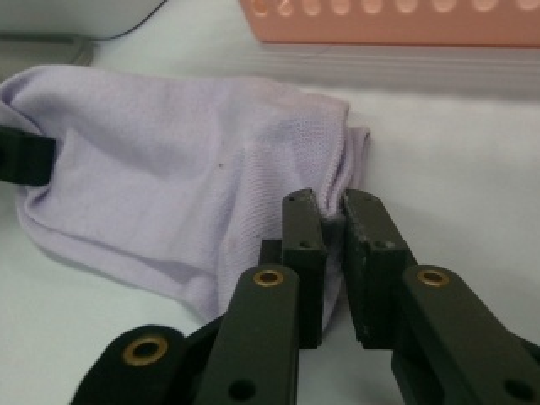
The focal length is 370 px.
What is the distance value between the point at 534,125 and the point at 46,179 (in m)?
0.205

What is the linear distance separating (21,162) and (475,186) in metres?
0.186

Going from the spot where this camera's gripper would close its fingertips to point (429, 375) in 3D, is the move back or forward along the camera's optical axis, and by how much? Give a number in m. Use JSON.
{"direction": "back", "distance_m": 0.049}

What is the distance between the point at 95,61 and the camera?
0.271m

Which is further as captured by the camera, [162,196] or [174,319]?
[162,196]

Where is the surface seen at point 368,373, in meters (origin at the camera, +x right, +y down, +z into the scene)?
(0.027, 0.046, 0.097)

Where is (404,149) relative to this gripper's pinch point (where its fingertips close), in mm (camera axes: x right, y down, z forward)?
(32, -26, 22)

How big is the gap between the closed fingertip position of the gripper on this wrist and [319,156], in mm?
22

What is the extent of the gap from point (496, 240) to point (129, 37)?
27.5cm

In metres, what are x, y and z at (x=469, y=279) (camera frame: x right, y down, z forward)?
(0.057, 0.022, 0.100)

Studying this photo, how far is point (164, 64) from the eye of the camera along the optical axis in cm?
23.5

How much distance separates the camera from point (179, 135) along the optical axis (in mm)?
148

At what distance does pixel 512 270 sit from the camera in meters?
0.097

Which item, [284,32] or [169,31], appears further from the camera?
[169,31]

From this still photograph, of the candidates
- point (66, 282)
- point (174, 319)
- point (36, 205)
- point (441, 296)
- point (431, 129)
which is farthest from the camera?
point (36, 205)

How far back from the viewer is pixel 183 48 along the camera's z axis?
0.784 ft

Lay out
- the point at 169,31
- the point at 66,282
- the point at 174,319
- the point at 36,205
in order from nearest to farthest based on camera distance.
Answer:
1. the point at 174,319
2. the point at 66,282
3. the point at 36,205
4. the point at 169,31

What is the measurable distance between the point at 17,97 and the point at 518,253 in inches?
8.33

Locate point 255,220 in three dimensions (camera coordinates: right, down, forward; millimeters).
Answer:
(-4, 5, 102)

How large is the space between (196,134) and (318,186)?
0.197 feet

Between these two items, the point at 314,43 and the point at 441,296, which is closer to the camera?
the point at 441,296

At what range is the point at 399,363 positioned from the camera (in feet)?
0.227

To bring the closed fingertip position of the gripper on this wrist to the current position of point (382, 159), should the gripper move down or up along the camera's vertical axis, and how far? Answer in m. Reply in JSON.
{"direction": "up", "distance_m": 0.023}

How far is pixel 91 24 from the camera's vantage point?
272mm

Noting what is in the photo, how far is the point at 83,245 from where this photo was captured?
0.157 meters

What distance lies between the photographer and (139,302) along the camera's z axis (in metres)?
0.126
